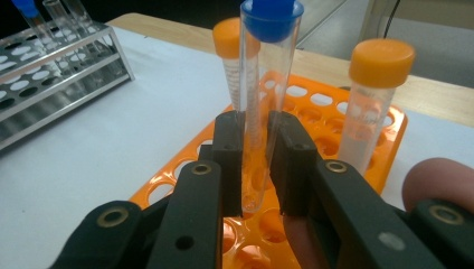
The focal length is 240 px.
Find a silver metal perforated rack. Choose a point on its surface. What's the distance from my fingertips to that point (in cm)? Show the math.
Where the fingertips would meet: at (255, 148), depth ~ 11.2 cm
Silver metal perforated rack: at (51, 81), depth ~ 26.8 cm
Forward = object depth - fingertip depth = 26.8 - 11.2 = 15.6 cm
Right of the fingertips ~ -21.4 cm
Down from the fingertips ~ -6.5 cm
Total distance = sqrt(forward**2 + right**2 + down**2) = sqrt(15.6**2 + (-21.4)**2 + (-6.5)**2) = 27.3 cm
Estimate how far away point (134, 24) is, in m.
0.53
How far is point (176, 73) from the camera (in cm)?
33.7
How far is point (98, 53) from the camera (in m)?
0.30
